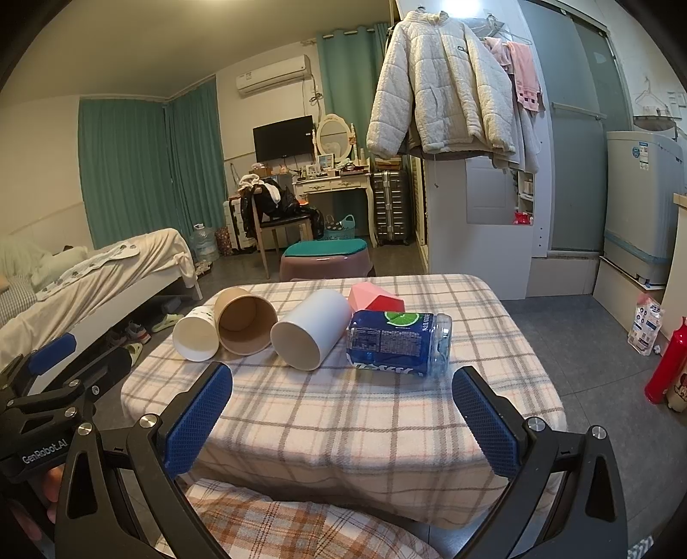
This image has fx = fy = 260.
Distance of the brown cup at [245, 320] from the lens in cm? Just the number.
40.6

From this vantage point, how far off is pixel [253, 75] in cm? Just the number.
218.7

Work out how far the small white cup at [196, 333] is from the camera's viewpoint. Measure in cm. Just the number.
33.6

